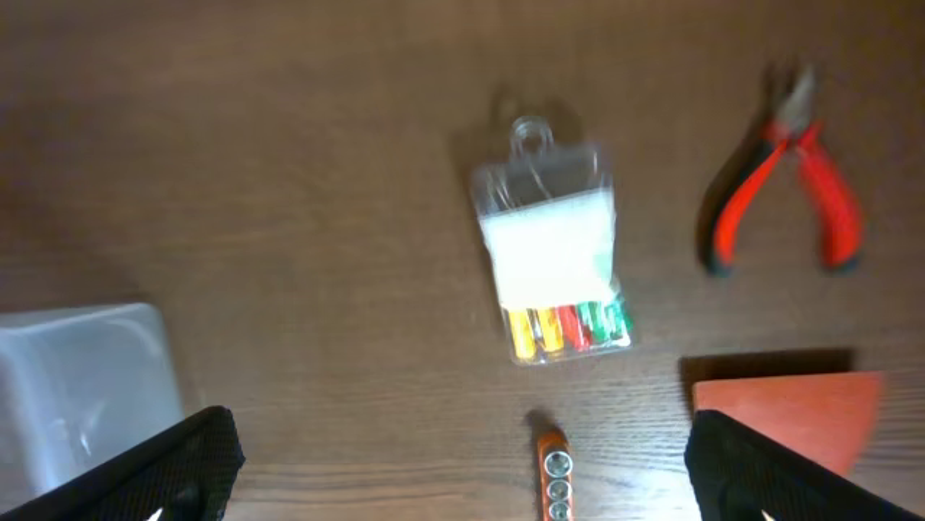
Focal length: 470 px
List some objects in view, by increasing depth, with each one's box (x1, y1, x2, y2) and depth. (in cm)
clear plastic fuse pack: [473, 117, 632, 365]; 22.9 cm
red handled pliers: [710, 67, 861, 274]; 23.9 cm
orange scraper blade: [694, 372, 883, 476]; 25.8 cm
clear plastic container: [0, 304, 184, 512]; 30.6 cm

